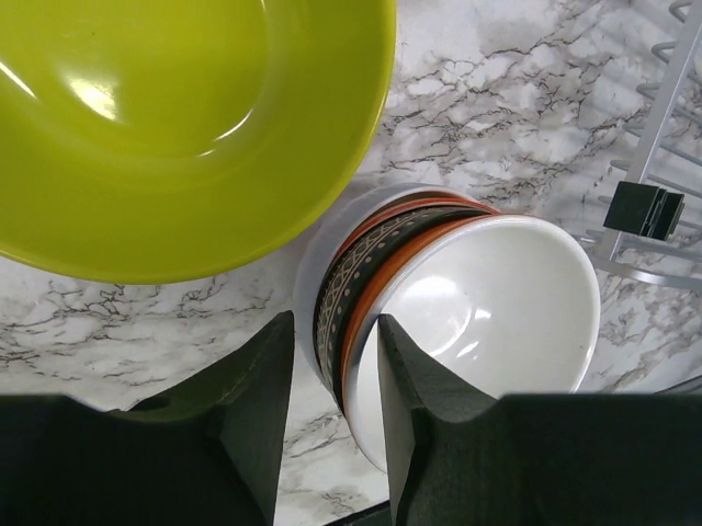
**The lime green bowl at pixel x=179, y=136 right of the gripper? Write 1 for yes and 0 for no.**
0

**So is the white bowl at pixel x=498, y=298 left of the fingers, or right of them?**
Right

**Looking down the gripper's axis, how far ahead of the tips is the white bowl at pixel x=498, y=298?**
Around 4.2 cm

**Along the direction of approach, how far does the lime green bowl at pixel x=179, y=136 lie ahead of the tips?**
Around 4.0 cm

